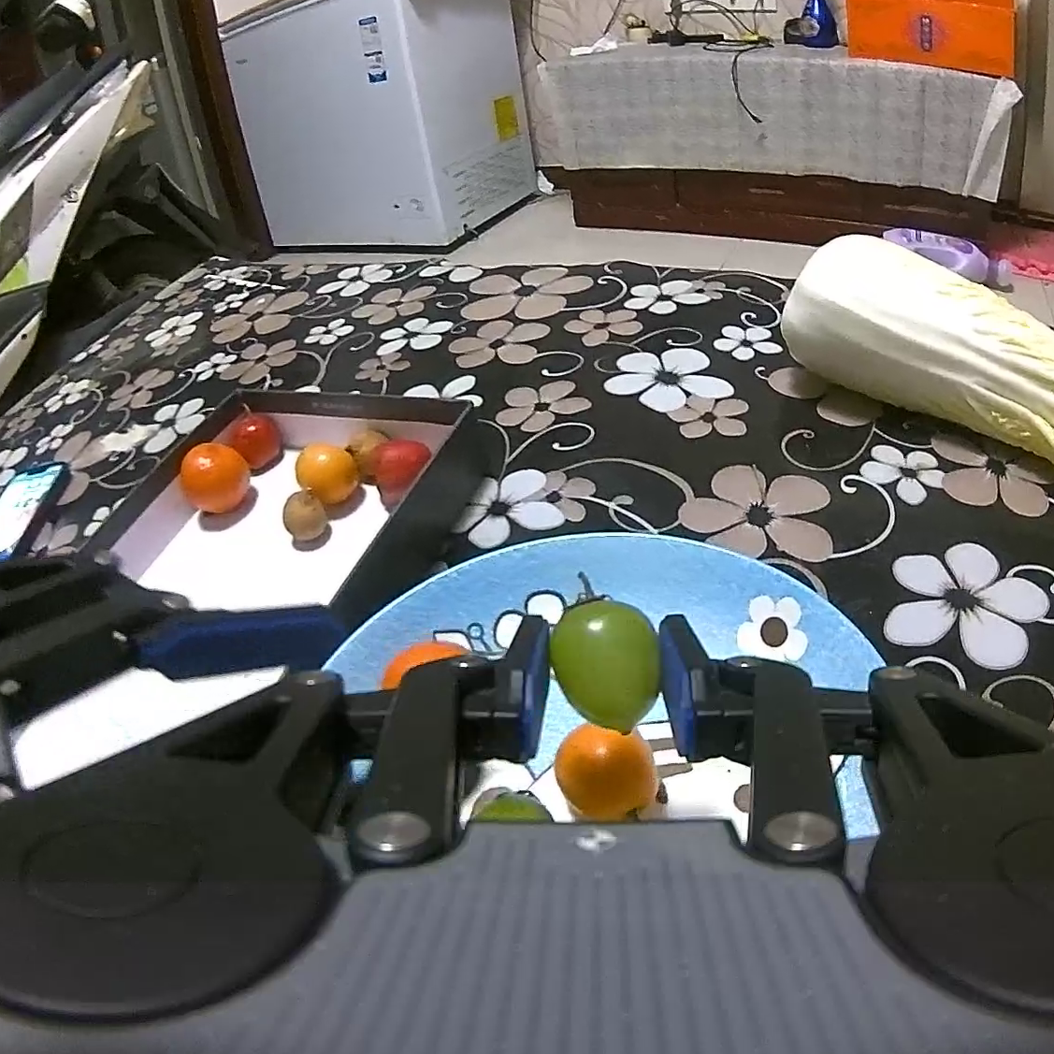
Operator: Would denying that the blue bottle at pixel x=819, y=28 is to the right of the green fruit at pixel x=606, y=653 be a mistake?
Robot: yes
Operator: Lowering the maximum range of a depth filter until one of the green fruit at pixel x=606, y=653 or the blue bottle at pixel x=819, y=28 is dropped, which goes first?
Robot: the blue bottle
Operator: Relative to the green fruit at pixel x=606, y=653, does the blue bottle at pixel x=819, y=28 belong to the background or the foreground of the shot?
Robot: the background
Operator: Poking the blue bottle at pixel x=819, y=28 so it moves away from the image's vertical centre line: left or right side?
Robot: left
